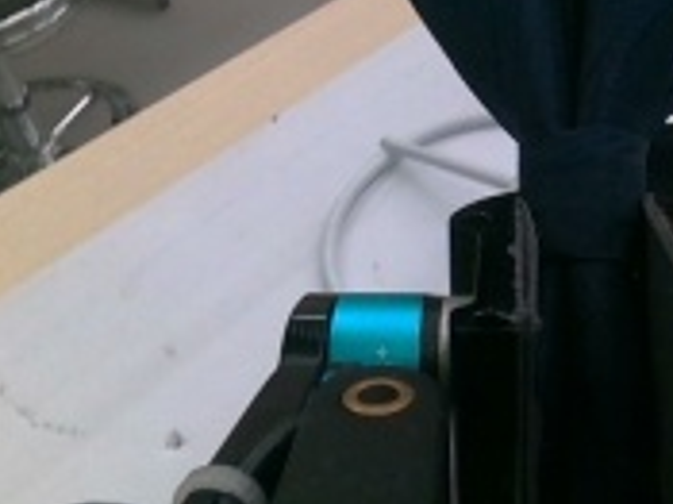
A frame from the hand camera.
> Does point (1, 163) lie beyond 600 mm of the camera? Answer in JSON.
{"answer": true}
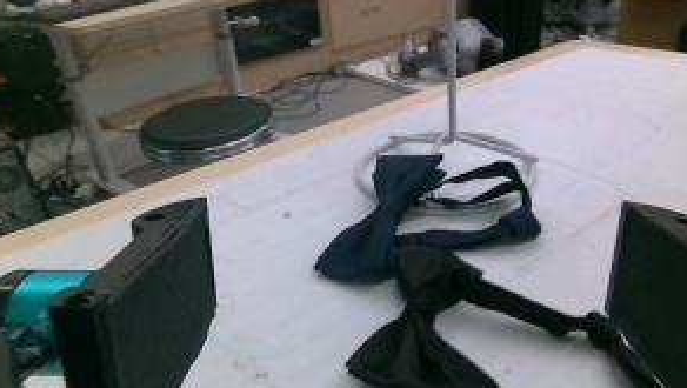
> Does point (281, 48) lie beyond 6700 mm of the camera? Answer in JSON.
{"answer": false}
